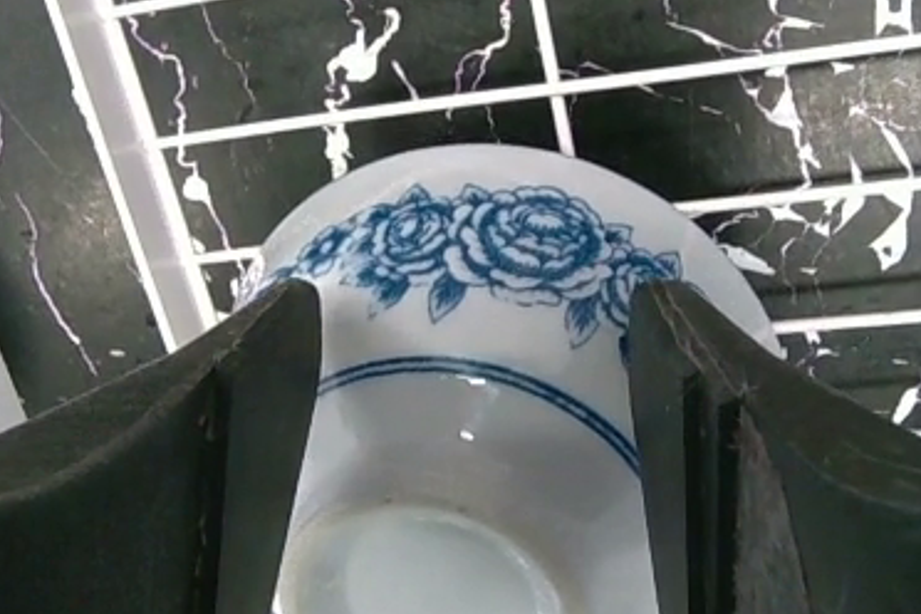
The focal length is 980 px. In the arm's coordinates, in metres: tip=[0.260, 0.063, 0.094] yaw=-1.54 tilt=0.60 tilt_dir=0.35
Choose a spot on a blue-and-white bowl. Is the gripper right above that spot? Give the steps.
Blue-and-white bowl: at (466, 592)
Going straight down, the gripper lands at: (493, 261)
Offset right in the image: about 0.001 m
Offset up in the image: about -0.047 m
Image right, in the arm's axes = (cos(yaw), sin(yaw)) = (cos(-1.54), sin(-1.54)) = (0.031, -1.000)
Image up, in the arm's axes = (-sin(yaw), cos(yaw)) = (1.000, 0.031)
Move = offset right * image right + offset up * image up = 0.001 * (0.031, -1.000) + (-0.047) * (1.000, 0.031) = (-0.047, -0.002) m
Target = tip + move = (0.260, 0.063) + (-0.047, -0.002) = (0.213, 0.061) m
Distance to move = sqrt((-0.047)^2 + (-0.002)^2) = 0.047 m
Lined up (within 0.02 m)? 0.047 >= 0.02, so no
